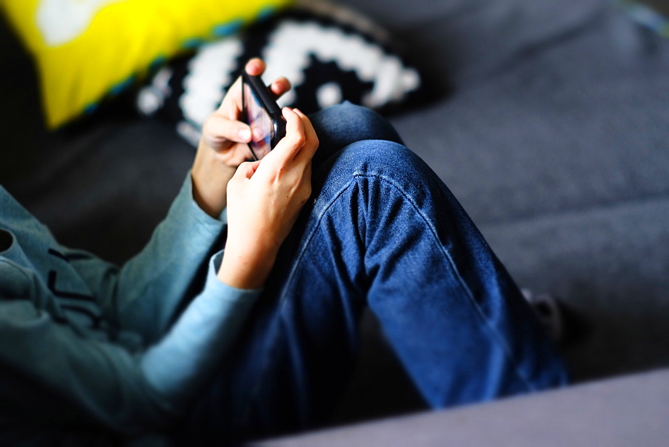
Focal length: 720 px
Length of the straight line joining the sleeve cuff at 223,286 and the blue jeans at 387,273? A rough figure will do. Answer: Somewhere around 24 centimeters.
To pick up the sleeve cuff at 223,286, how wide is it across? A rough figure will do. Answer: Probably around 8 centimeters.
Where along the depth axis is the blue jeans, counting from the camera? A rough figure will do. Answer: It's about 104 centimeters away.
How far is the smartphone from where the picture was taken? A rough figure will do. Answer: Roughly 99 centimeters from the viewpoint.
